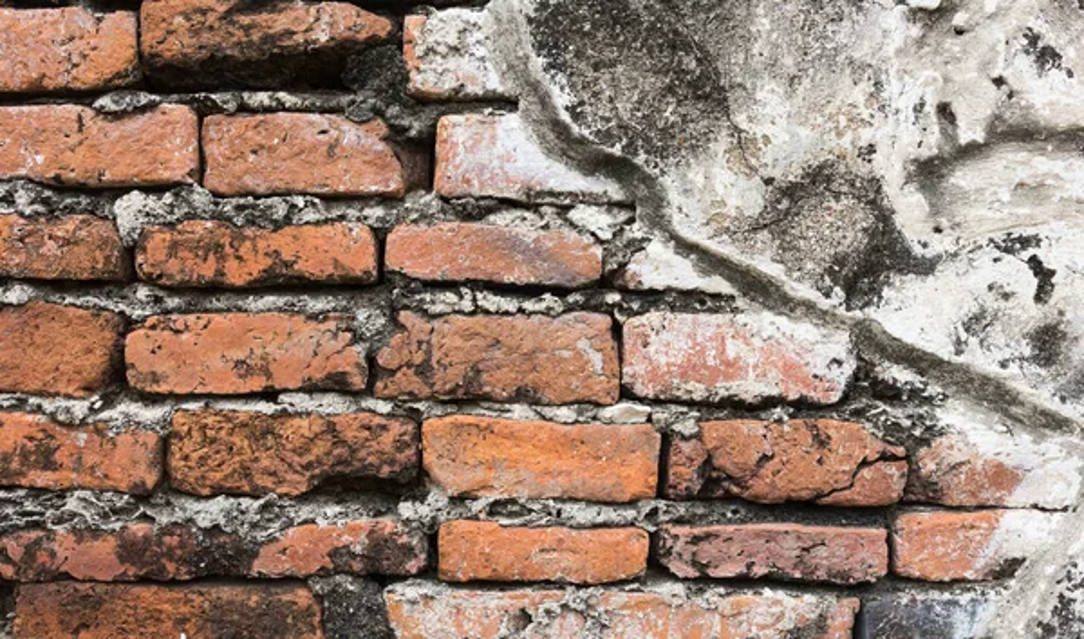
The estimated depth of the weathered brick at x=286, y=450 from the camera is 95.1 centimeters.
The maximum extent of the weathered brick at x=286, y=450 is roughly 21.0 centimeters.
